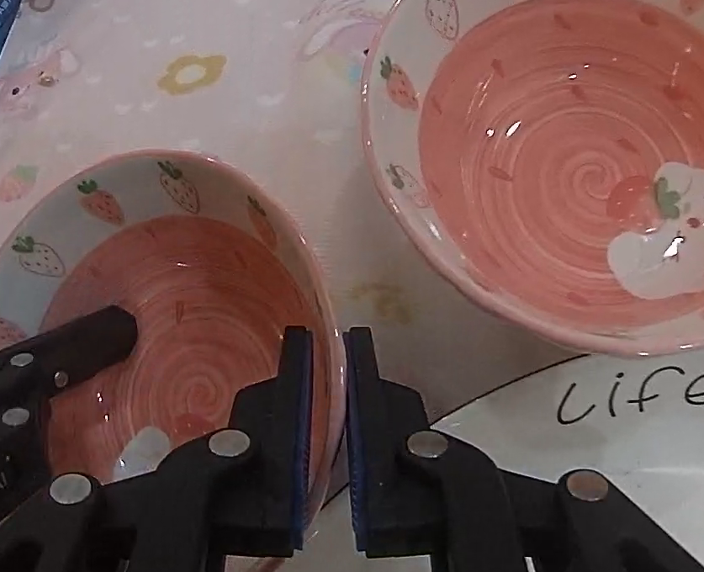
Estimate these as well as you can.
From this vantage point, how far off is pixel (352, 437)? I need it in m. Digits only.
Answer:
0.089
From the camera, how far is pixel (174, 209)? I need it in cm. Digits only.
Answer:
13.9
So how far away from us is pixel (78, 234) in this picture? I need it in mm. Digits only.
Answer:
140
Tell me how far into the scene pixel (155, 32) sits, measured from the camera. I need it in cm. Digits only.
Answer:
22.1
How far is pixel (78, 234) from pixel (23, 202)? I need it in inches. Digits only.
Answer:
4.3
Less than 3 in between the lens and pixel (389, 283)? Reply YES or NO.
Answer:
NO
